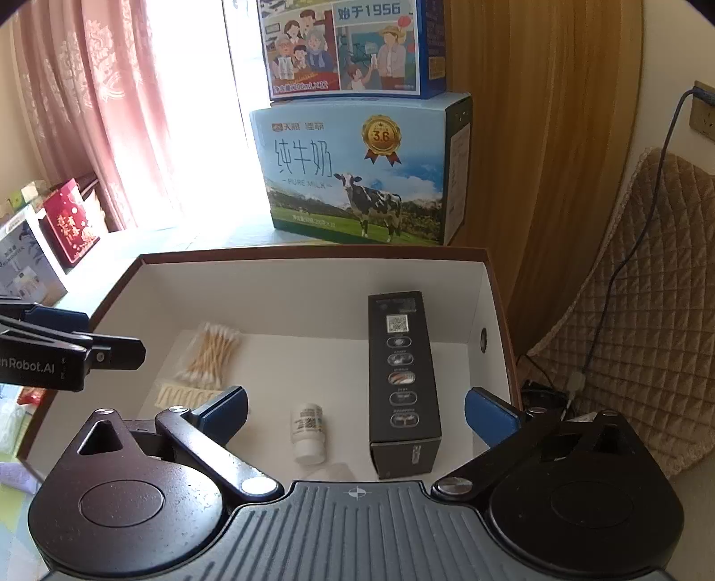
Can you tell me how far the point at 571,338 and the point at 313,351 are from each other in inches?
22.41

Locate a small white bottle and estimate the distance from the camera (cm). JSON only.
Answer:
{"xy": [308, 431], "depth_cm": 25.6}

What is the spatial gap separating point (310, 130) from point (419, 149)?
5.59 inches

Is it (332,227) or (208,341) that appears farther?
(332,227)

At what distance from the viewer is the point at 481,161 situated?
51.0cm

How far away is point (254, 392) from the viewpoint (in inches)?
12.38

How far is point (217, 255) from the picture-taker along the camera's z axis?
0.956ft

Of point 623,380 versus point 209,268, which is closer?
point 209,268

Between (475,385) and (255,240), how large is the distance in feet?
1.308

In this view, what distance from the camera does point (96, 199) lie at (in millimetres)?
1233

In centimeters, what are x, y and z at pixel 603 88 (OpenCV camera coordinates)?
(43.1, -38.6, 36.3)

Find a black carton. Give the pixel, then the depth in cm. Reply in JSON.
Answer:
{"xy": [402, 380], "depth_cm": 21.9}

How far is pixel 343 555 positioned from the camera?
0.135 ft

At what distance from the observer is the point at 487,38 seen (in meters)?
0.350

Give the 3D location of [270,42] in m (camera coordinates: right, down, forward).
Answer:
(-0.116, -0.358, 0.331)

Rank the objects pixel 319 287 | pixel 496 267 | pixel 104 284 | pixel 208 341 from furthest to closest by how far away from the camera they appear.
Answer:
1. pixel 496 267
2. pixel 104 284
3. pixel 208 341
4. pixel 319 287

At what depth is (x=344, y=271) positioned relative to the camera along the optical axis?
28.0 centimetres

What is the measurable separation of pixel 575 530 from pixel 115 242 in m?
0.821

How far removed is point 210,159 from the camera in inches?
55.60

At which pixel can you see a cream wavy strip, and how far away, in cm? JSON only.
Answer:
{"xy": [183, 397], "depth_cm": 26.4}
